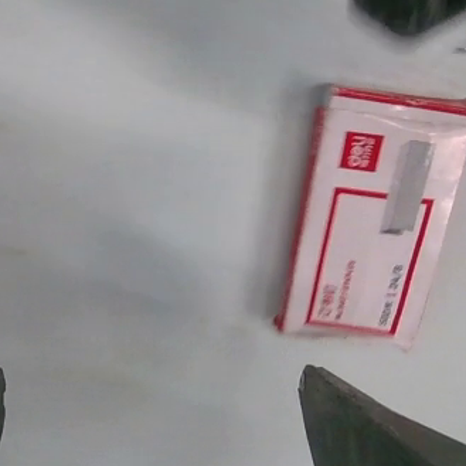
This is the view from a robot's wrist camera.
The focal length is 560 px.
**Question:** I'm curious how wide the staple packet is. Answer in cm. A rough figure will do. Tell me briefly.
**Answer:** Probably around 4cm.

